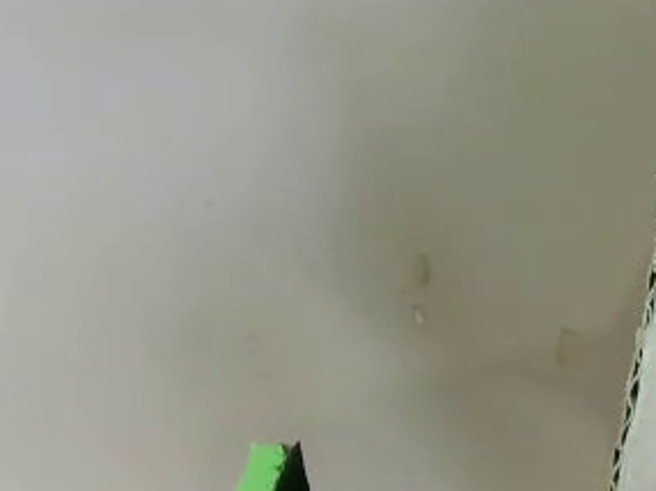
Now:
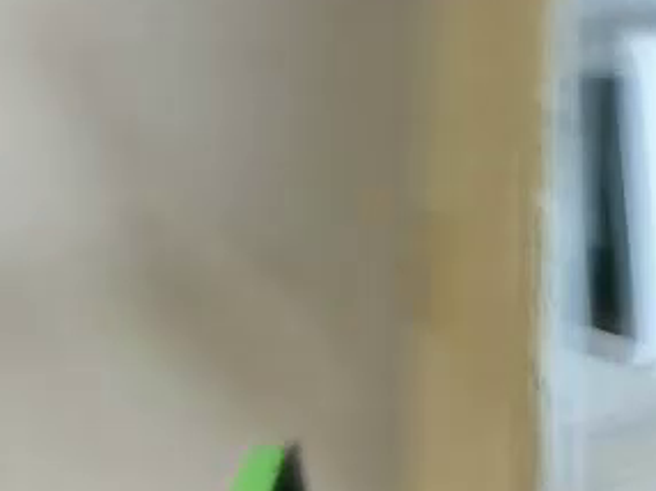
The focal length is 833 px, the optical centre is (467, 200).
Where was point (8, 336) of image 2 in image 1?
[227, 369]
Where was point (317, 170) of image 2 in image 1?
[623, 244]
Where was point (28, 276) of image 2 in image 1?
[265, 307]
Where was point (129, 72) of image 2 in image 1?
[425, 93]
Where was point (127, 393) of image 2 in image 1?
[354, 457]
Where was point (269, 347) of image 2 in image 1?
[528, 434]
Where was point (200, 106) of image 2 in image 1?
[502, 147]
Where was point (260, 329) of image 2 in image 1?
[522, 412]
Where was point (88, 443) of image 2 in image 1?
out of view
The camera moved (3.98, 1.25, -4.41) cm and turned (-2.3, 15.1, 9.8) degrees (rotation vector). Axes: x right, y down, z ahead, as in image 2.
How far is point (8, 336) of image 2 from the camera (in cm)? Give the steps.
Match in image 1: (227, 369)
Lens distortion: too large to triangulate
Depth by eye ≈ 28.4 cm
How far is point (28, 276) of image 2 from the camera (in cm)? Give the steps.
Match in image 1: (265, 307)
Lens distortion: too large to triangulate
Depth by eye ≈ 28.7 cm
